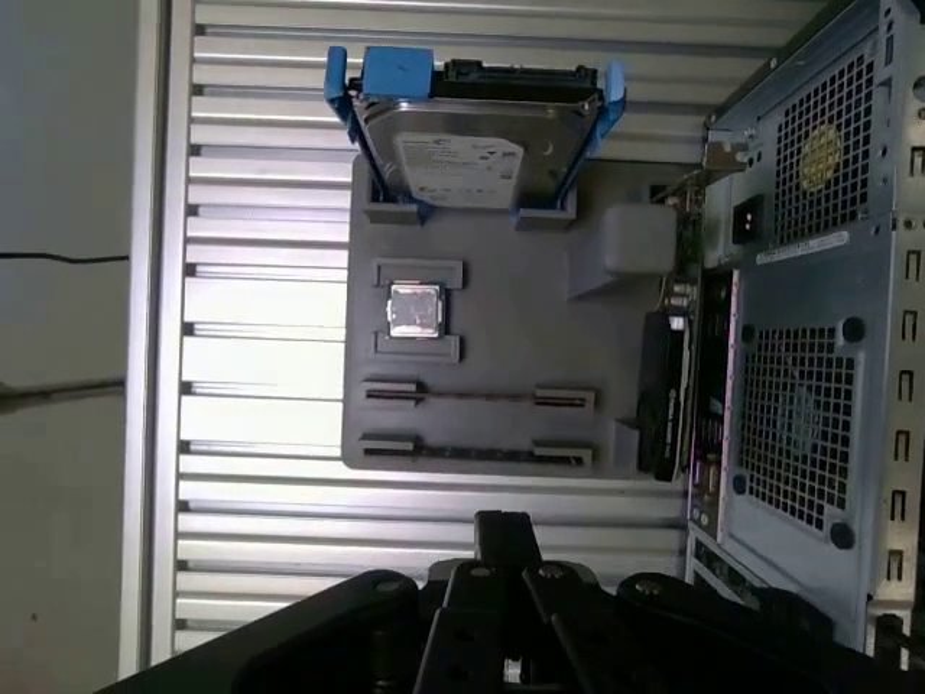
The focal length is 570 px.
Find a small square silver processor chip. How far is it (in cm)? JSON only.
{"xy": [415, 304], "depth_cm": 35.7}
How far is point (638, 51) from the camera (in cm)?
37.6
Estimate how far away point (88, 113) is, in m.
1.20
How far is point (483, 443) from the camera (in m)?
0.37
